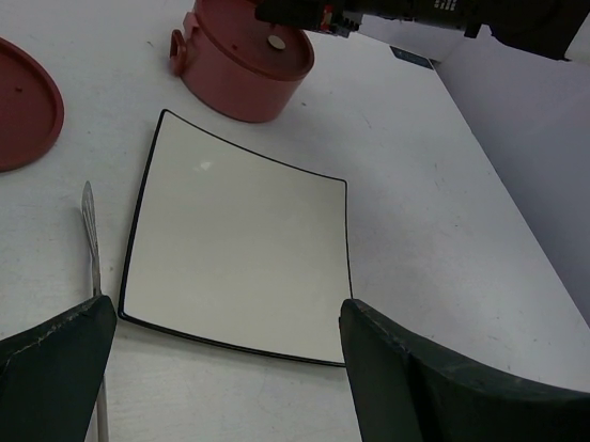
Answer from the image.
finger-to-white square plate seen at (x=237, y=262) gap (centimeters) = 21.8
fingertip plane to the dusty-red lunch box bowl seen at (x=244, y=64) (centimeters) = 33.7
the dusty-red lunch box bowl seen at (x=244, y=64) lateral displacement relative to the gripper (centimeters; use signs: + is right) = 0.7
